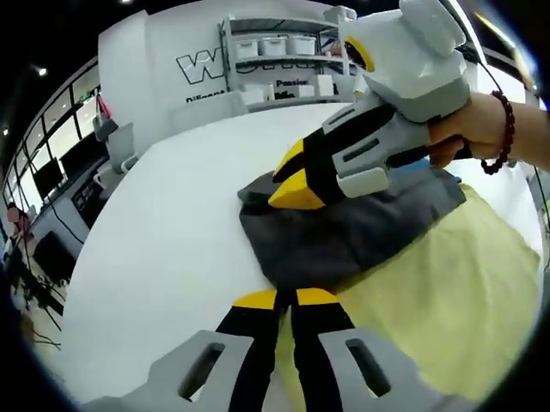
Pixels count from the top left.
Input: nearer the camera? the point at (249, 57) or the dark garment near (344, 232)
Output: The dark garment near (344, 232).
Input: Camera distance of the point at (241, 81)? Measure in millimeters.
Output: 2031 mm.
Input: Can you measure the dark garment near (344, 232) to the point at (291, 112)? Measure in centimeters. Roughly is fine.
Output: 69 cm.
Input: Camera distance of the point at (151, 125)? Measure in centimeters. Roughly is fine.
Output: 172 cm.
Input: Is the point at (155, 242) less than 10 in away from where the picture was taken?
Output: Yes.
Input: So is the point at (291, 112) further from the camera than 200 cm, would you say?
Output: No.
